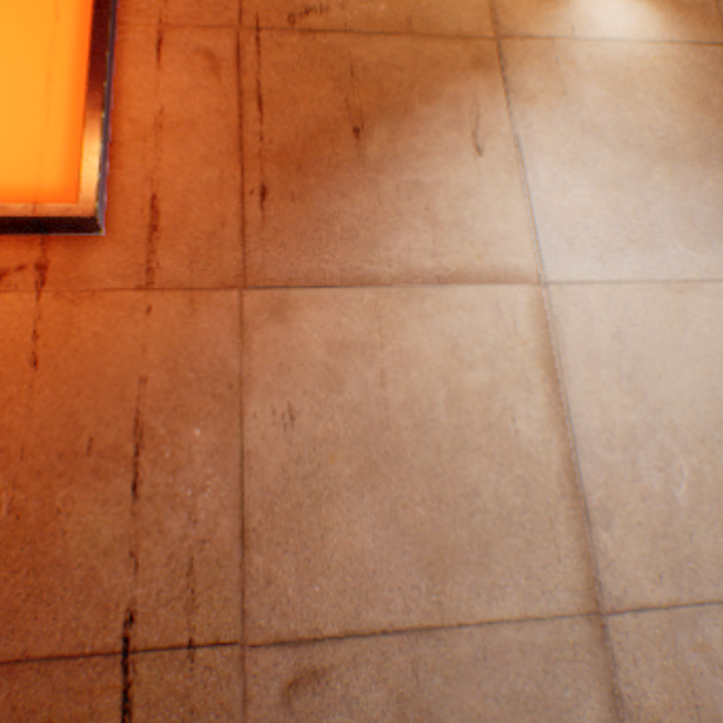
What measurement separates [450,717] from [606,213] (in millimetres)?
2478

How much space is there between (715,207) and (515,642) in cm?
249

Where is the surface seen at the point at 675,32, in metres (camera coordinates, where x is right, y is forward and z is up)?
(1.92, 3.97, 2.03)

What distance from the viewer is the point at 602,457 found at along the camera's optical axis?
129 inches

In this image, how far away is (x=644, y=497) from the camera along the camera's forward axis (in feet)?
10.8

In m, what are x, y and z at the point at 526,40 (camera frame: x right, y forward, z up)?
(0.97, 3.77, 1.89)

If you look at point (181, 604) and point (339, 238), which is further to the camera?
point (339, 238)

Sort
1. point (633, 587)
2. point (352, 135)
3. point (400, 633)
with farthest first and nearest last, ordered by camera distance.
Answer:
1. point (352, 135)
2. point (633, 587)
3. point (400, 633)

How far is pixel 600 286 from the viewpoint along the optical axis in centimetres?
348

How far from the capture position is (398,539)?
3036mm

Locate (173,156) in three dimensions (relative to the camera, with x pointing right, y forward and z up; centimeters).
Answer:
(-95, 323, 104)

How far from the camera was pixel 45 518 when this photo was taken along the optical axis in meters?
2.80

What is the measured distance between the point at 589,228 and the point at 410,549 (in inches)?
73.6

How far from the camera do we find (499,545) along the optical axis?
3.11 m

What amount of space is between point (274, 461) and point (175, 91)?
195 cm

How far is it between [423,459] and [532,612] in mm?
759

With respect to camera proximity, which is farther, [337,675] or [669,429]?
[669,429]

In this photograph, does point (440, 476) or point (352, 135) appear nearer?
point (440, 476)

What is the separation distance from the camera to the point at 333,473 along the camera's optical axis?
3.04 meters

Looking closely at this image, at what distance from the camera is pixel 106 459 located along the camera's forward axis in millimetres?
2883

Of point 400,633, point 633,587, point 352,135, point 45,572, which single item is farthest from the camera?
point 352,135

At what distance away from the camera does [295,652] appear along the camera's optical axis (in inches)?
113

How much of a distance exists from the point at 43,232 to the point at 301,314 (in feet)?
4.14
